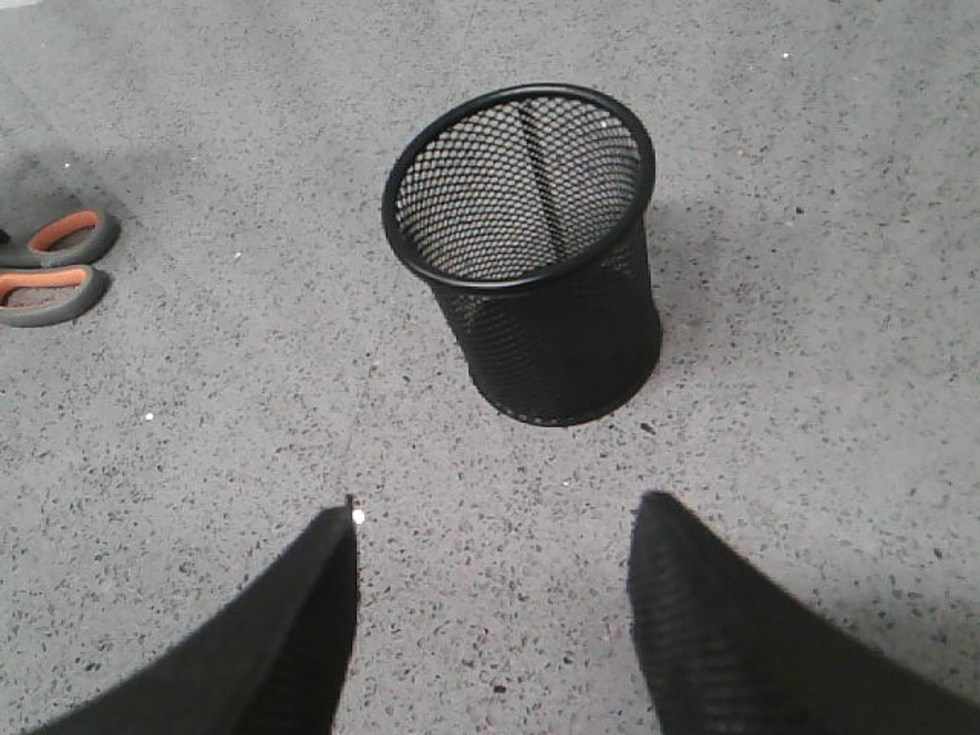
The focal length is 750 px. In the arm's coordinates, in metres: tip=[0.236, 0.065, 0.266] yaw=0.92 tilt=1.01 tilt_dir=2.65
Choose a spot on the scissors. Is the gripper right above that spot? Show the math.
Scissors: at (28, 267)
Where the gripper would land: (628, 725)
Gap right in the image ~ -0.301 m
Gap up in the image ~ 0.255 m
Image right, in the arm's axes = (cos(yaw), sin(yaw)) = (cos(0.92), sin(0.92)) = (0.606, 0.796)
Image up, in the arm's axes = (-sin(yaw), cos(yaw)) = (-0.796, 0.606)
Move = gap right * image right + gap up * image up = -0.301 * (0.606, 0.796) + 0.255 * (-0.796, 0.606) = (-0.385, -0.085) m
New position = tip + move = (0.236, 0.065) + (-0.385, -0.085) = (-0.149, -0.020) m
Length of the move = sqrt((-0.385)**2 + (-0.085)**2) = 0.394 m
Lined up (within 0.02 m)? 0.394 >= 0.02, so no
